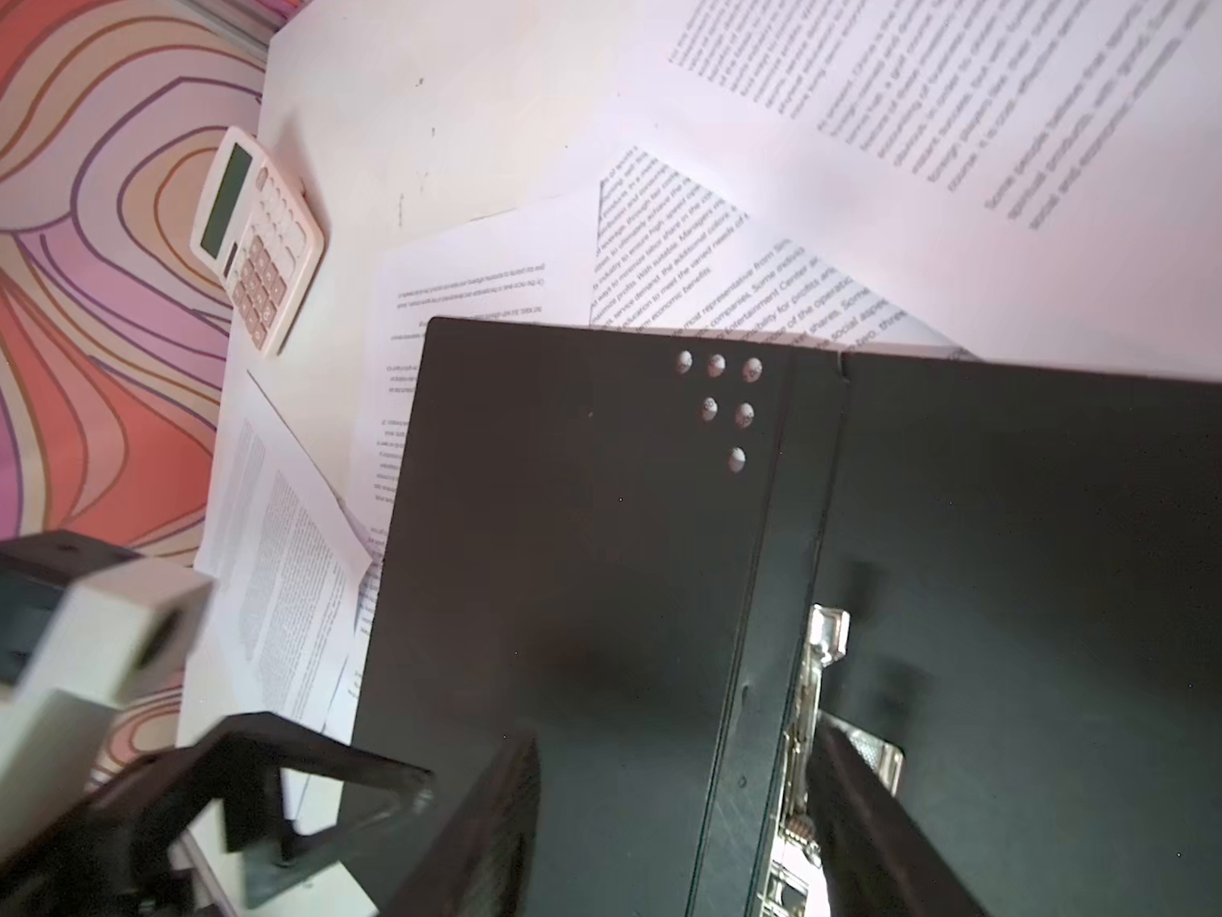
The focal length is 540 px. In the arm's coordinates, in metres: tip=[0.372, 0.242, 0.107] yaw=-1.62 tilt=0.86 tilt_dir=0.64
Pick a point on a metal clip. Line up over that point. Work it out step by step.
Metal clip: pixel (823, 637)
Spot straight below the gripper: (836, 662)
Error right in the image ≈ -0.003 m
Error up in the image ≈ 0.007 m
Image right, in the arm's axes = (cos(yaw), sin(yaw)) = (cos(-1.62), sin(-1.62)) = (-0.049, -0.999)
Image up, in the arm's axes = (-sin(yaw), cos(yaw)) = (0.999, -0.049)
Move = error right × image right + error up × image up = -0.003 × (-0.049, -0.999) + 0.007 × (0.999, -0.049) = (0.007, 0.003) m
New position = tip + move = (0.372, 0.242) + (0.007, 0.003) = (0.379, 0.245) m
Length of the move = √(0.007² + 0.003²) = 0.008 m
Lined up before moving (within 0.02 m)? 0.008 < 0.02, so yes
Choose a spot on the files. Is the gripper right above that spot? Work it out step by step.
Files: pixel (1095, 94)
Spot straight below the gripper: (836, 662)
Error right in the image ≈ 0.078 m
Error up in the image ≈ 0.143 m
Image right, in the arm's axes = (cos(yaw), sin(yaw)) = (cos(-1.62), sin(-1.62)) = (-0.049, -0.999)
Image up, in the arm's axes = (-sin(yaw), cos(yaw)) = (0.999, -0.049)
Move = error right × image right + error up × image up = 0.078 × (-0.049, -0.999) + 0.143 × (0.999, -0.049) = (0.139, -0.085) m
New position = tip + move = (0.372, 0.242) + (0.139, -0.085) = (0.511, 0.157) m
Length of the move = √(0.139² + (-0.085)²) = 0.163 m
Lined up (within 0.02 m)? 0.163 ≥ 0.02, so no
